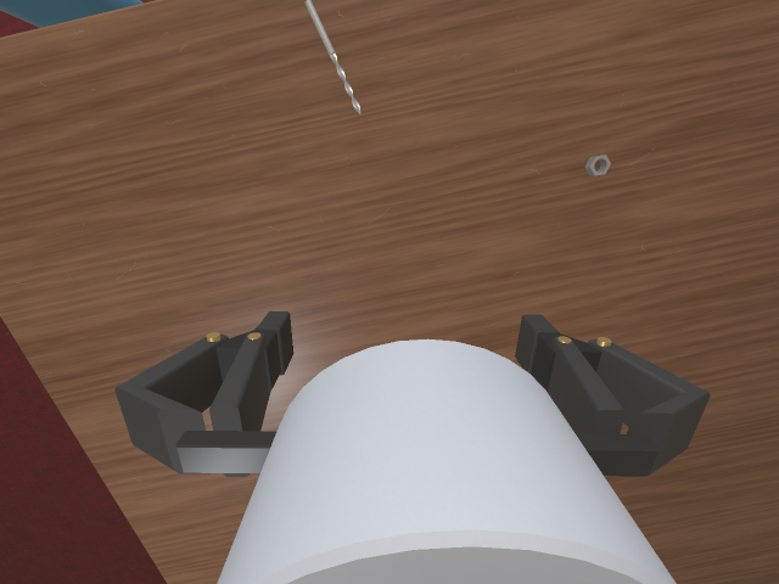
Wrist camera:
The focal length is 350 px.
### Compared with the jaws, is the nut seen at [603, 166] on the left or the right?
right

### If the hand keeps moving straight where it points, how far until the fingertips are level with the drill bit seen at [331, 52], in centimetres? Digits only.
11.8

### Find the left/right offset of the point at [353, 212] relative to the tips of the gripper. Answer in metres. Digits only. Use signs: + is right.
-0.032

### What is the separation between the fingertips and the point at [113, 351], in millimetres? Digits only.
259

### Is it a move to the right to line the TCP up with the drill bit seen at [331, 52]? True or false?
False

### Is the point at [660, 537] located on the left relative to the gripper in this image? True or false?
False

